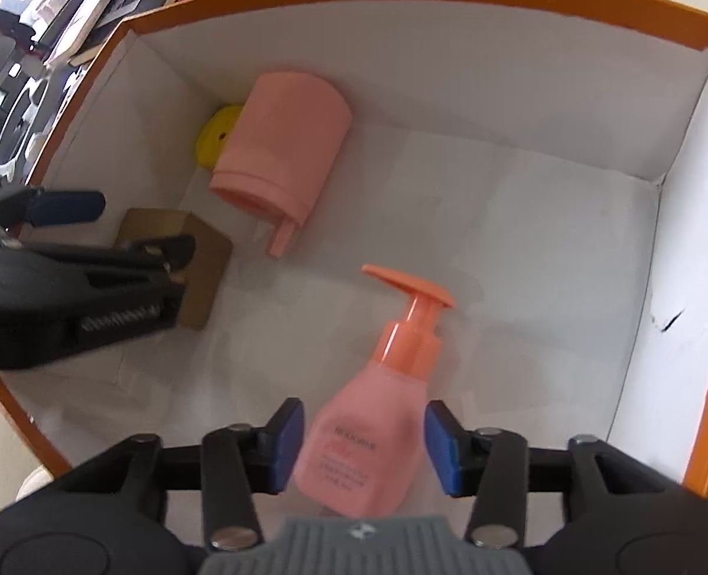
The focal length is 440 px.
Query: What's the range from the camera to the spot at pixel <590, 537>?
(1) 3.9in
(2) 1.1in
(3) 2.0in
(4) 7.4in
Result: (3)
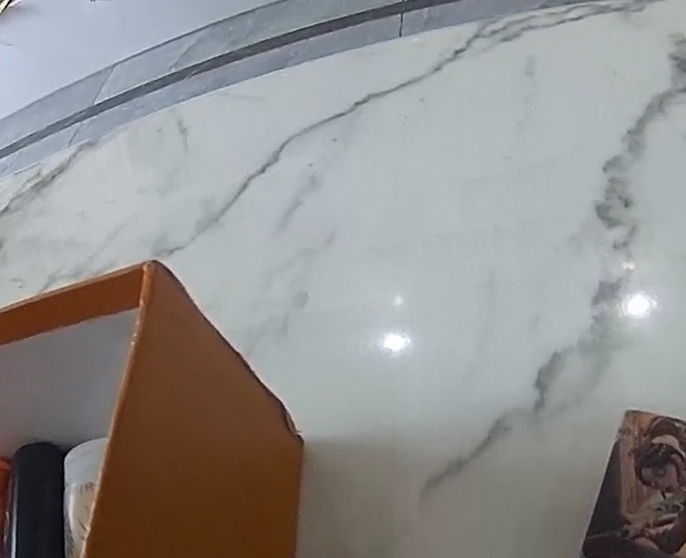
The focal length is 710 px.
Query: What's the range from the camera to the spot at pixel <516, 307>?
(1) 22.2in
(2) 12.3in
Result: (2)
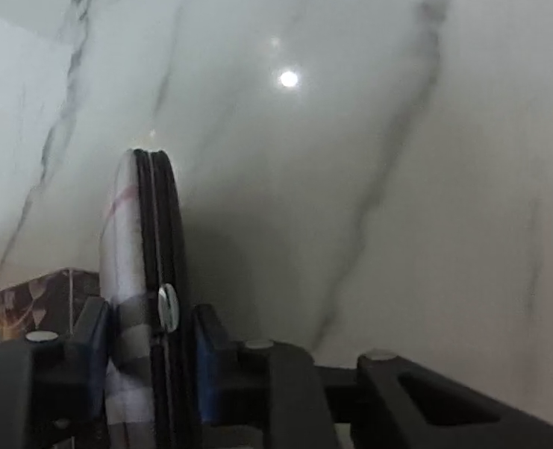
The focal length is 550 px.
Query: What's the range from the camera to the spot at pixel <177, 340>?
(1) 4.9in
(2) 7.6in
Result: (1)
